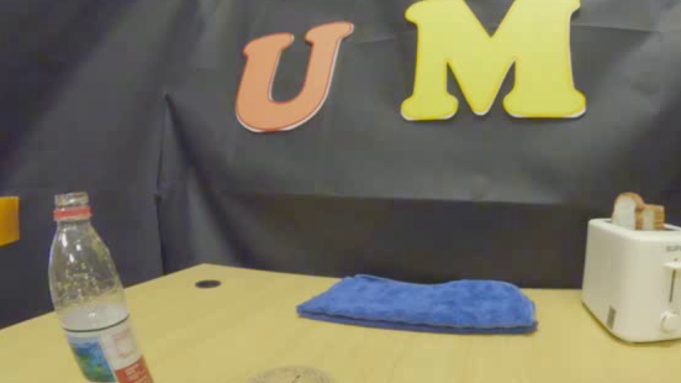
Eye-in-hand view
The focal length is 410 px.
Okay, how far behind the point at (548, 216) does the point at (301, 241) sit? ~24.8 cm
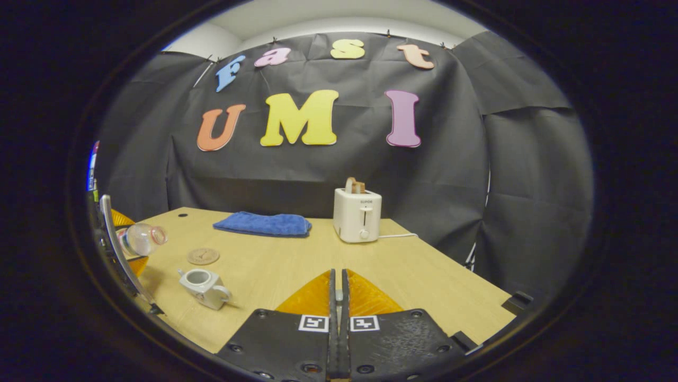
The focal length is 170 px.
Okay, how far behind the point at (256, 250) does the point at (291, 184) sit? ~32.4 cm
